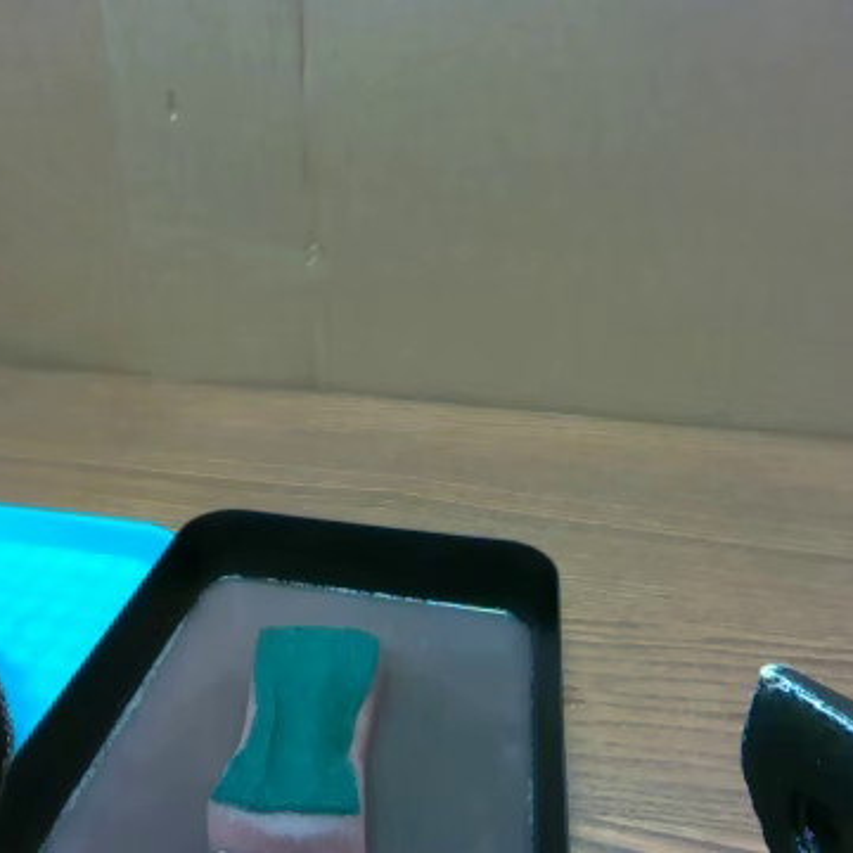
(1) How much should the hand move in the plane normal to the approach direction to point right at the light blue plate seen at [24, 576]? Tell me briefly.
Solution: Move 19.0 cm to the left and 17.6 cm down.
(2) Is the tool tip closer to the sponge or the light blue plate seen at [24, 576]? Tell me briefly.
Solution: That would be the sponge.
